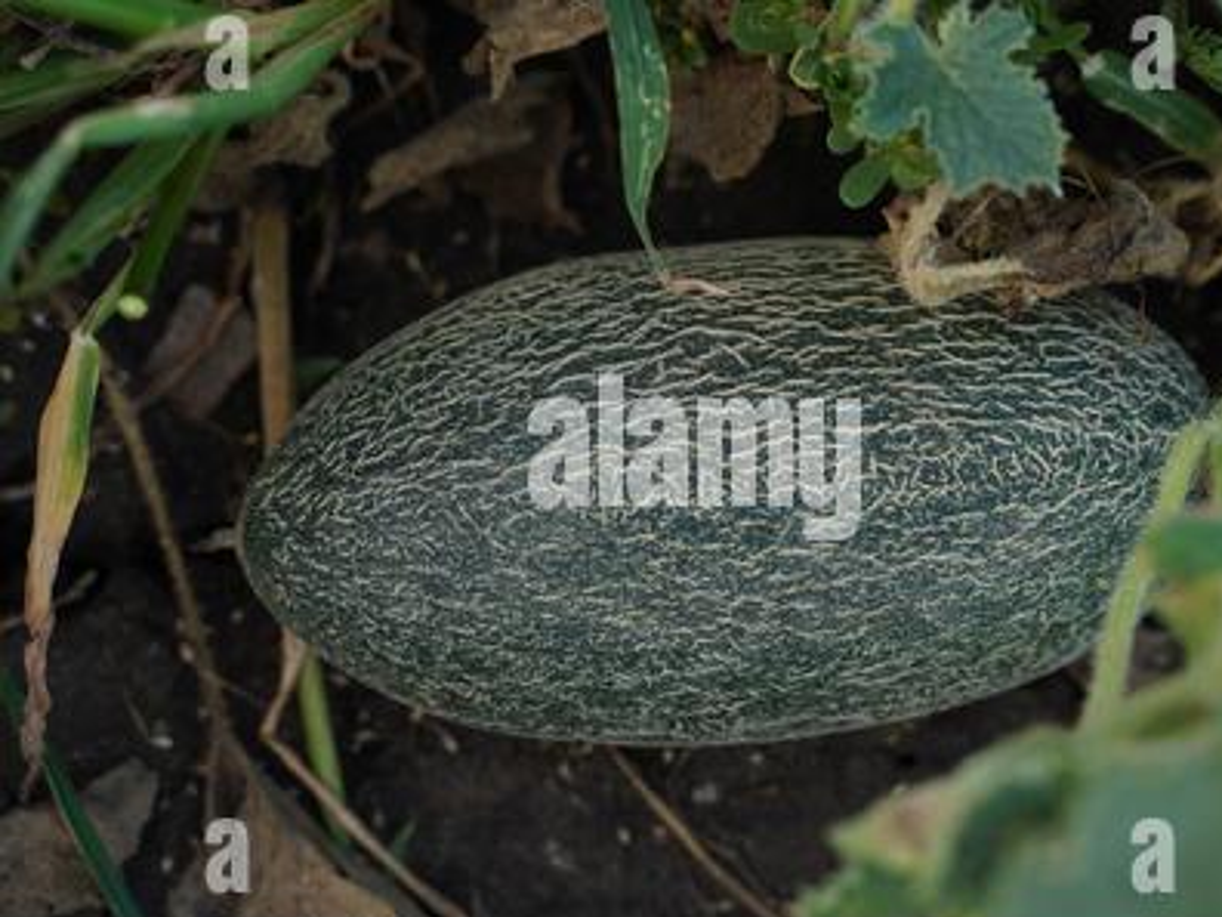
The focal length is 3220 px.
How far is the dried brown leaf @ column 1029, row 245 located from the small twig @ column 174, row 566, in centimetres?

about 30.9 centimeters

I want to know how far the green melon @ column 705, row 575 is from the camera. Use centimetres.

about 90.6 centimeters

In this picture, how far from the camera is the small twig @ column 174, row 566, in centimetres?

about 105.8 centimeters

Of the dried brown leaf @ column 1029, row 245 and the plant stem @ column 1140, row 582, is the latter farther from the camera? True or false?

false

